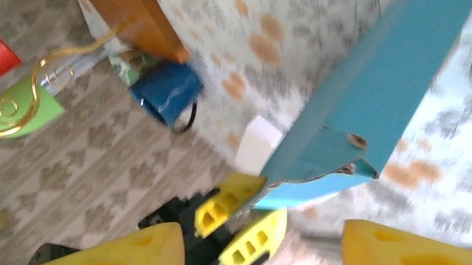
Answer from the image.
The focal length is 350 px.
gripper pushed 100 mm where it points... still short of the box at (391, 78)? (Y/N) Answer: N.
What horizontal-and-vertical displacement aligns the gripper with the box at (391, 78)? Answer: Right 51 mm / up 23 mm.
